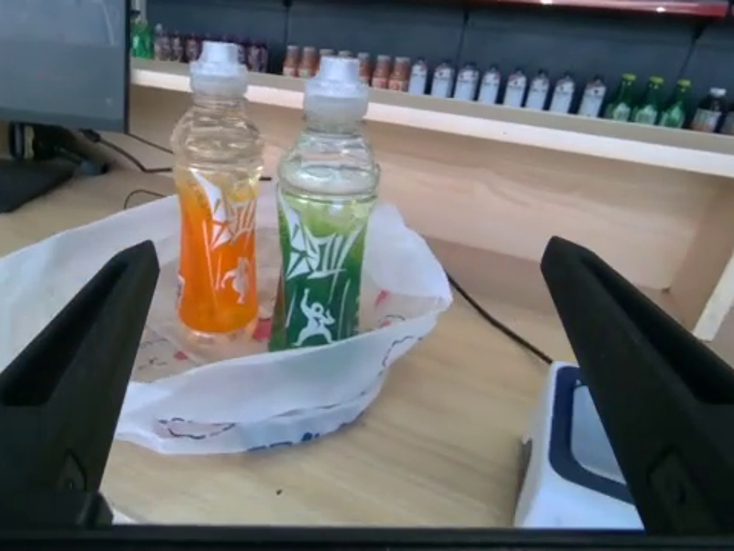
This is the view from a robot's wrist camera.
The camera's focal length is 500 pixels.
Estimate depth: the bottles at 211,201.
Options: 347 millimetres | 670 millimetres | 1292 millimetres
347 millimetres
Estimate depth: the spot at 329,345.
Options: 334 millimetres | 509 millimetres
334 millimetres
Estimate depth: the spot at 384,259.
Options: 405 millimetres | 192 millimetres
405 millimetres
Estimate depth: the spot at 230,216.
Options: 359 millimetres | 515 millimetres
359 millimetres
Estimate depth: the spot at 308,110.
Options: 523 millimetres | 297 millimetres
297 millimetres
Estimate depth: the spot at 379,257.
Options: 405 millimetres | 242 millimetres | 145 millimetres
405 millimetres
